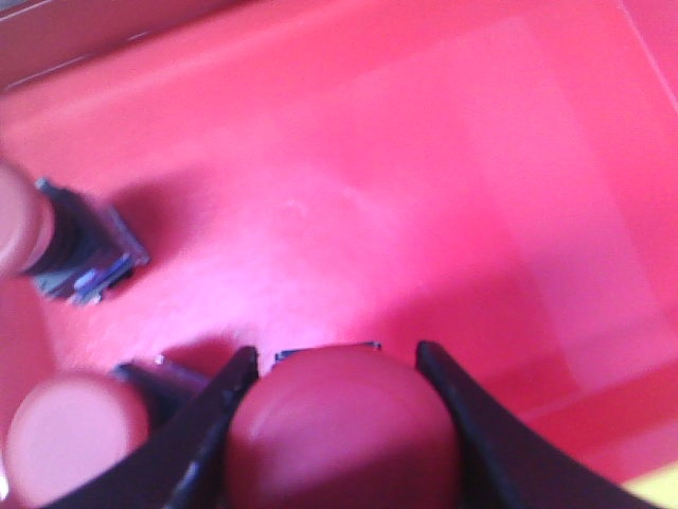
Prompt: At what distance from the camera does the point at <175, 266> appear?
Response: 226 mm.

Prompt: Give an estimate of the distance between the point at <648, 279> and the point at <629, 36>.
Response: 108 mm.

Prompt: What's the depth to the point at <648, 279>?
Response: 213 mm.

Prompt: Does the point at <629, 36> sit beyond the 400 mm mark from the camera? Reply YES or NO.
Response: NO.

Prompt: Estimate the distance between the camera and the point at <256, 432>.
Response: 81 mm.

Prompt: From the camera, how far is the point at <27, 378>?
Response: 216 mm.

